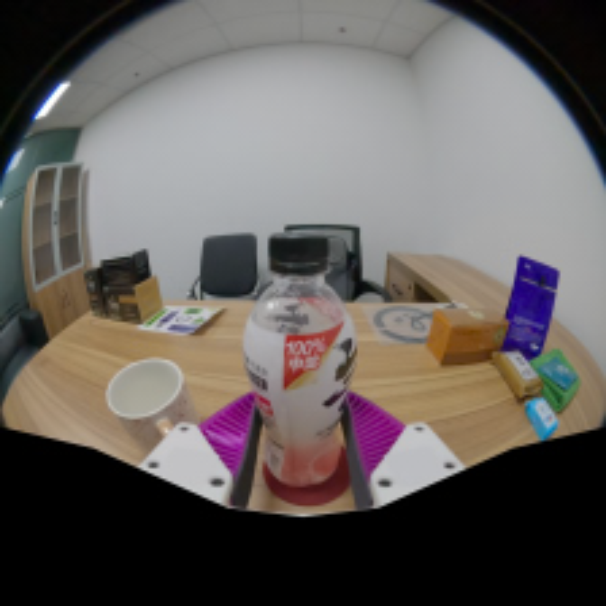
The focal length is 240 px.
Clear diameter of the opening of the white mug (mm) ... 85mm
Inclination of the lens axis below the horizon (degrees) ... 22°
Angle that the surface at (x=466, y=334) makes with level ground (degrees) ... 85°
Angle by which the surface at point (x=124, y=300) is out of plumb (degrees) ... 1°
